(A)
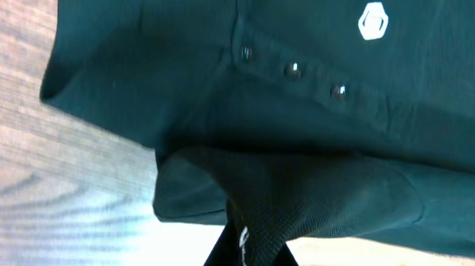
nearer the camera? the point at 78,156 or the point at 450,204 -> The point at 78,156
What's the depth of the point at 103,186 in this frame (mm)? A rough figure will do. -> 205 millimeters
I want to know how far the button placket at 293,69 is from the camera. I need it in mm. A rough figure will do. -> 196 millimeters
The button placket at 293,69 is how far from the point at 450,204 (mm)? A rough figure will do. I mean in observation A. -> 184 millimeters
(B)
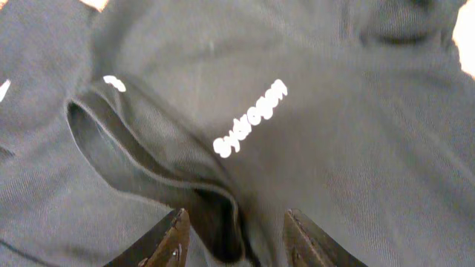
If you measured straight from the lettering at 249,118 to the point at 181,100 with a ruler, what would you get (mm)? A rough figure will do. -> 50 millimeters
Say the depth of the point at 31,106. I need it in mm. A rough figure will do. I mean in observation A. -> 187 millimeters
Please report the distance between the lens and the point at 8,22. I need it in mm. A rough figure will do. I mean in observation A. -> 174 millimeters
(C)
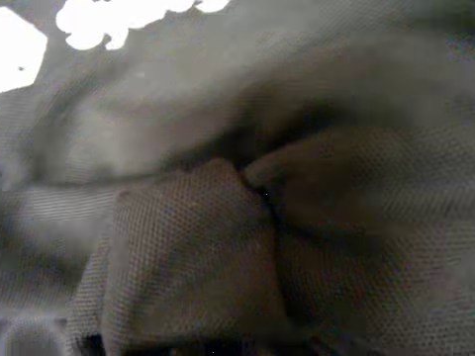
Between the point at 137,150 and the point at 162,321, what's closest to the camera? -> The point at 162,321
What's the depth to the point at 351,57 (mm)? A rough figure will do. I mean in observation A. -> 201 millimeters
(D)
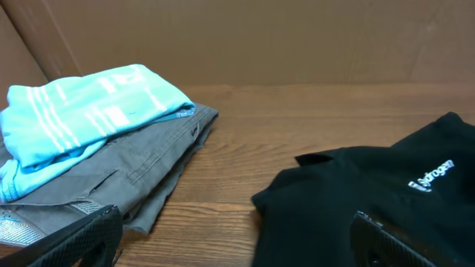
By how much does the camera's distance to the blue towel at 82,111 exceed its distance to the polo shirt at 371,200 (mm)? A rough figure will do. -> 54 millimeters
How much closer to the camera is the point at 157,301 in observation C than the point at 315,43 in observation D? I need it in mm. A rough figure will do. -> 470 millimeters
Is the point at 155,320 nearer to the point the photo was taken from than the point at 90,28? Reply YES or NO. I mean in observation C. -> YES
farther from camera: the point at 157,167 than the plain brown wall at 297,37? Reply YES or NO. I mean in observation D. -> NO
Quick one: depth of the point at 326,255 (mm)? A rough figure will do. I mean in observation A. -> 244 millimeters
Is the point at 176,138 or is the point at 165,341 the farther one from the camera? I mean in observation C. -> The point at 176,138
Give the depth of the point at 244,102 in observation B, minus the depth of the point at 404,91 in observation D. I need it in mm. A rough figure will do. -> -379 millimeters
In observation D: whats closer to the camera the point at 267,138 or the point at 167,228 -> The point at 167,228
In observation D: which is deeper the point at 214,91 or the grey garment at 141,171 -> The point at 214,91
